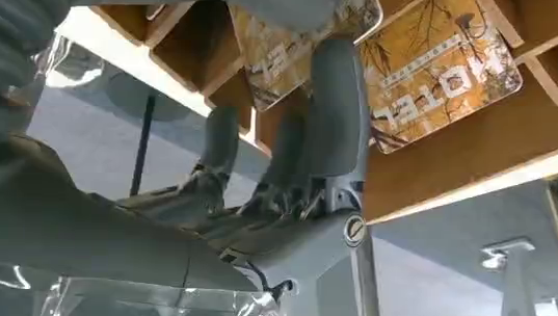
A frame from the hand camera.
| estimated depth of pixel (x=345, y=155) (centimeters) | 12.9 |
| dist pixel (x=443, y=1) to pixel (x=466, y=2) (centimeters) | 0.7 |
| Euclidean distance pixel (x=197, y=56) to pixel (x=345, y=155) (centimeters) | 7.8 |
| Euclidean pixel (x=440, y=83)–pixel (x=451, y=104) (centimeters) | 0.8 |
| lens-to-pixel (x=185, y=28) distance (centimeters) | 17.4 |
